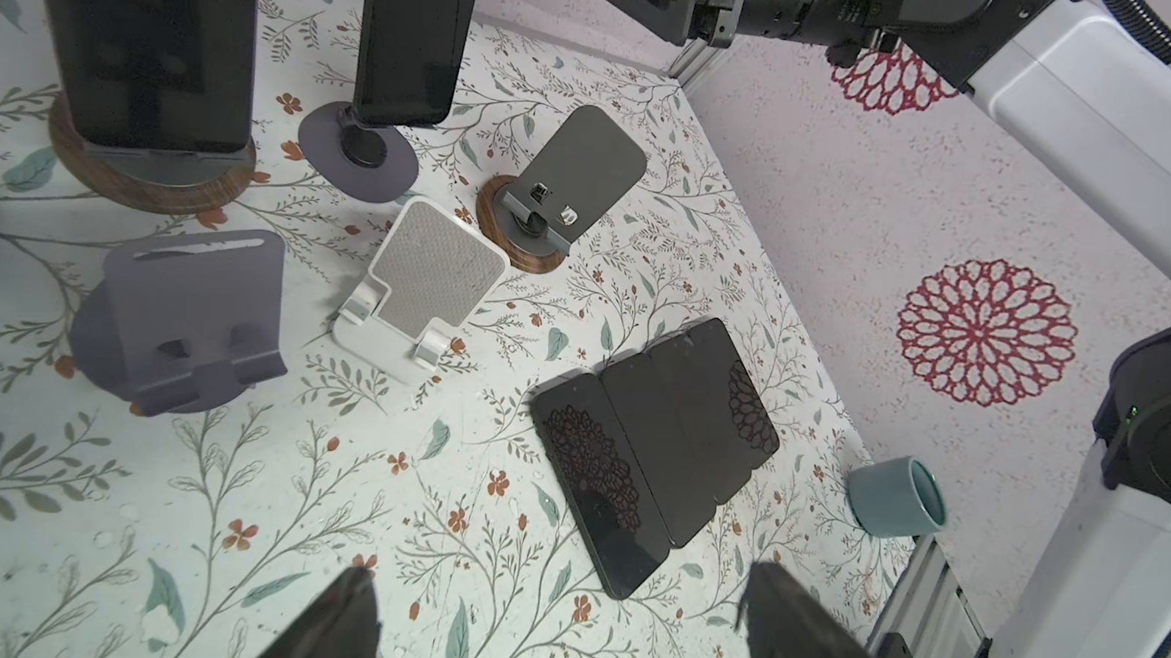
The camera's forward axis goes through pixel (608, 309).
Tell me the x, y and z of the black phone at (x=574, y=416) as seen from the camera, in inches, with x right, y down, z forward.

[0.1, 3.1, 15.1]

